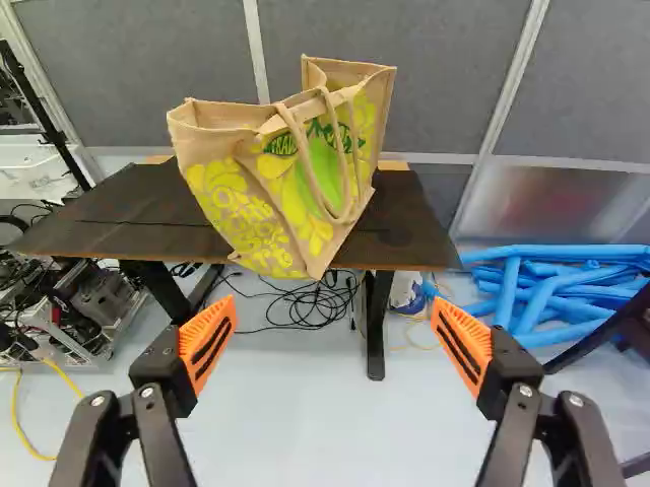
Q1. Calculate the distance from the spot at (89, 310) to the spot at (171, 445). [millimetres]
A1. about 1186 mm

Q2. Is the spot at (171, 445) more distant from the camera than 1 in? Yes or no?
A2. yes

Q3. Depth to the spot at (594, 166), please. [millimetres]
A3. about 997 mm

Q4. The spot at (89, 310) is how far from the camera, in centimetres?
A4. about 89 cm

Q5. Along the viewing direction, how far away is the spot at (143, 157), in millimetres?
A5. about 1029 mm

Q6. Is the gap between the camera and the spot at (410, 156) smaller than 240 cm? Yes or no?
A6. yes

